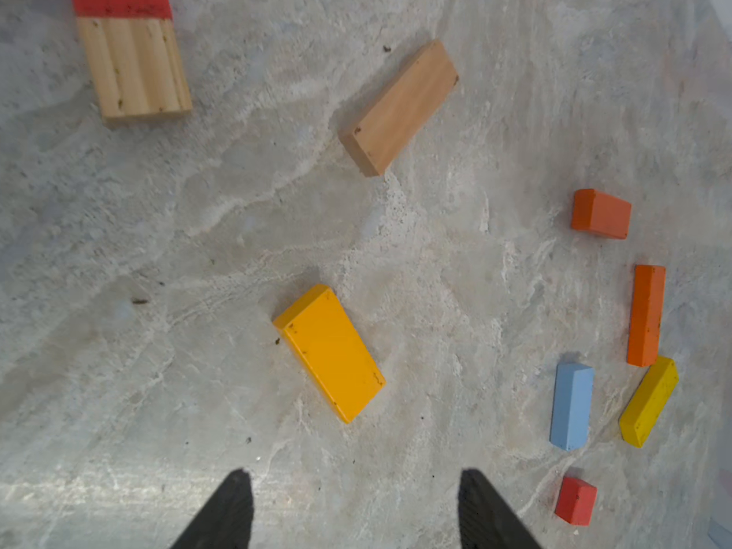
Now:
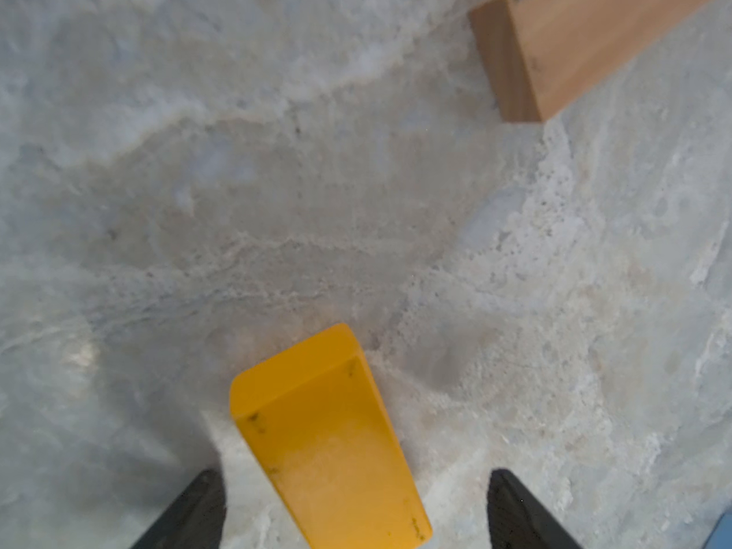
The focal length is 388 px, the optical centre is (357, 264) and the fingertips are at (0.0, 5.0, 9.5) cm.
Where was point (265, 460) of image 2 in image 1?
[299, 347]
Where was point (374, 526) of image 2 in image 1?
[356, 379]
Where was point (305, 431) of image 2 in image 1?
[315, 330]
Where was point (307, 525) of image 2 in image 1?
[322, 381]
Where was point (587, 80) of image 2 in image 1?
[394, 153]
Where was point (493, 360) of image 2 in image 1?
[394, 291]
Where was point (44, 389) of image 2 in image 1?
[189, 342]
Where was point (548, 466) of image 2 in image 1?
[441, 348]
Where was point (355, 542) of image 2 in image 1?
[349, 389]
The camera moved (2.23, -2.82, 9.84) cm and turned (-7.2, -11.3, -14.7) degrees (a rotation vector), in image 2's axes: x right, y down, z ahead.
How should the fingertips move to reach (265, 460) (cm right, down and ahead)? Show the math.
Same point in image 1: (299, 347)
Lens distortion: small
Without the rotation = (299, 347) rotated by (7.2, 11.3, 14.7) degrees = (363, 289)
Parallax in y = 289 − 460 = -171 px
Pixels from centre = 289 − 264 = 25 px
Depth = (focal length × move down − pixels from centre × move ahead) ÷ parallax = (388 × (-2.82) − 25 × 9.84) ÷ (-171) = (-1094.16 − 246) ÷ (-171) = -1340.16 ÷ (-171) = 7.8 cm
Right of the camera ≈ -1.9 cm
Down from the camera ≈ 3.7 cm
Offset = (right, down, depth) − fingertips = (-1.9, 3.7, 7.8) − (0.0, 5.0, 9.5) = (-1.9, -1.3, -1.7) cm
Between the fingers? no
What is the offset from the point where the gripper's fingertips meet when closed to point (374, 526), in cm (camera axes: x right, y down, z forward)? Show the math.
Same point in image 1: (356, 379)
Lens distortion: small
Without the rotation = (356, 379) rotated by (7.2, 11.3, 14.7) degrees = (409, 335)
Parallax in y = 335 − 526 = -191 px
Pixels from centre = 335 − 264 = 71 px
Depth = (focal length × move down − pixels from centre × move ahead) ÷ parallax = (388 × (-2.82) − 71 × 9.84) ÷ (-191) = (-1094.16 − 698.64) ÷ (-191) = -1792.8 ÷ (-191) = 9.4 cm
Right of the camera ≈ 0.4 cm
Down from the camera ≈ 5.9 cm
Offset = (right, down, depth) − fingertips = (0.4, 5.9, 9.4) − (0.0, 5.0, 9.5) = (0.4, 0.9, -0.1) cm
Between the fingers? yes
